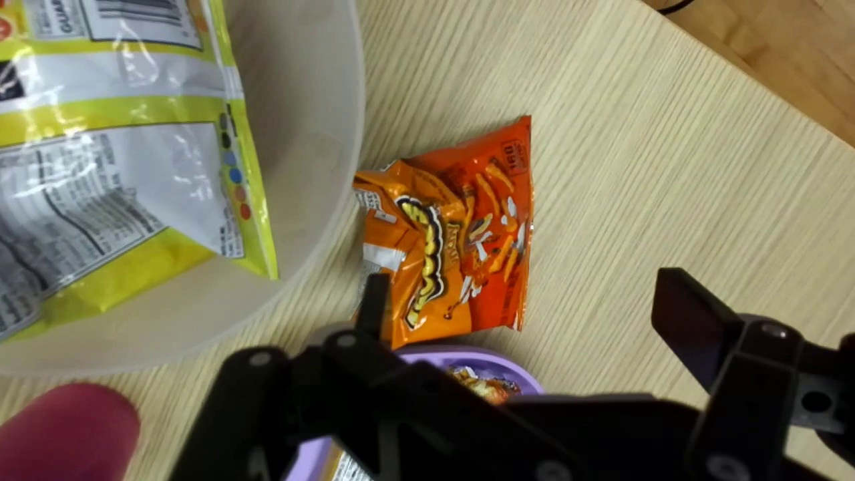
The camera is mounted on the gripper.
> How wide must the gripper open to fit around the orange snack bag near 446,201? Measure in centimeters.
I'd put it at 8.6 centimeters.
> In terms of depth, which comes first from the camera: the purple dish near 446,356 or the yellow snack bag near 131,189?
The yellow snack bag sits closer.
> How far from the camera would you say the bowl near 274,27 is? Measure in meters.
I'd estimate 0.224 meters.
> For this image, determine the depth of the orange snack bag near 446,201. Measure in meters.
Depth: 0.204 meters.
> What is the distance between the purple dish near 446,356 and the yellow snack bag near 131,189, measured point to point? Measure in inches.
6.6 inches or so.
